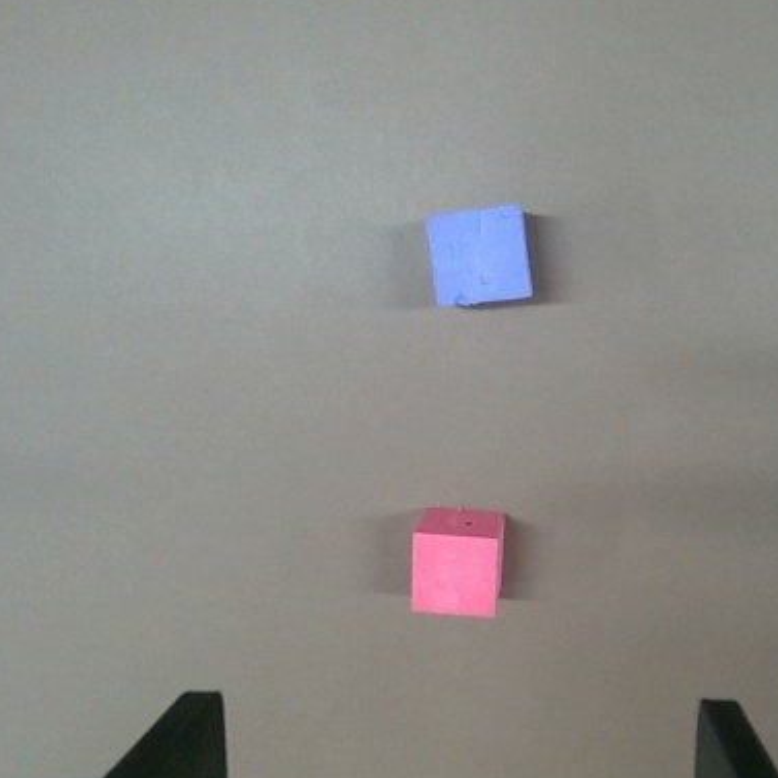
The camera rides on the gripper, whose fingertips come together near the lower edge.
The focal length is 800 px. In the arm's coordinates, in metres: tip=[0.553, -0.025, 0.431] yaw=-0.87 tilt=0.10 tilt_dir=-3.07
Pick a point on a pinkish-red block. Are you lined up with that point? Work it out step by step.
Pinkish-red block: at (457, 541)
Spot straight below the gripper: (532, 429)
Gap right in the picture ≈ -0.052 m
Gap up in the picture ≈ -0.070 m
Picture right, in the arm's axes = (cos(yaw), sin(yaw)) = (cos(-0.87), sin(-0.87)) = (0.645, -0.764)
Picture up, in the arm's axes = (-sin(yaw), cos(yaw)) = (0.764, 0.645)
Move = gap right * picture right + gap up * picture up = -0.052 * (0.645, -0.764) + (-0.070) * (0.764, 0.645) = (-0.087, -0.005) m
Goal = tip + move = (0.553, -0.025) + (-0.087, -0.005) = (0.466, -0.030) m
Distance to move = sqrt((-0.087)^2 + (-0.005)^2) = 0.087 m
Lined up (within 0.02 m)? 0.087 >= 0.02, so no
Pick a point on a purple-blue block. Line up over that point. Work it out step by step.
Purple-blue block: at (479, 248)
Spot straight below the gripper: (532, 429)
Gap right in the picture ≈ -0.031 m
Gap up in the picture ≈ 0.127 m
Picture right, in the arm's axes = (cos(yaw), sin(yaw)) = (cos(-0.87), sin(-0.87)) = (0.645, -0.764)
Picture up, in the arm's axes = (-sin(yaw), cos(yaw)) = (0.764, 0.645)
Move = gap right * picture right + gap up * picture up = -0.031 * (0.645, -0.764) + 0.127 * (0.764, 0.645) = (0.077, 0.106) m
Goal = tip + move = (0.553, -0.025) + (0.077, 0.106) = (0.630, 0.081) m
Distance to move = sqrt(0.077^2 + 0.106^2) = 0.131 m
Lined up before the move (within 0.02 m)? 0.131 >= 0.02, so no
